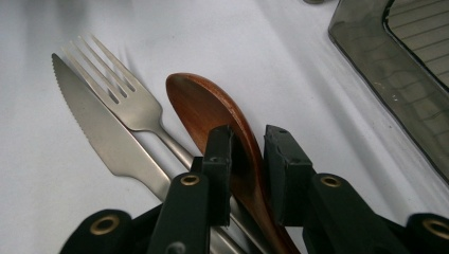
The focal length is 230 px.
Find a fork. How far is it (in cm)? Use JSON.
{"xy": [129, 101], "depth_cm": 13.6}
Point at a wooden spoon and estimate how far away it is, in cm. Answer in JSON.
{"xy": [207, 108], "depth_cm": 9.6}
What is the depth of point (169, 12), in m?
0.172
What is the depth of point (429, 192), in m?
0.107
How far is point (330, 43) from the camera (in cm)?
15.0
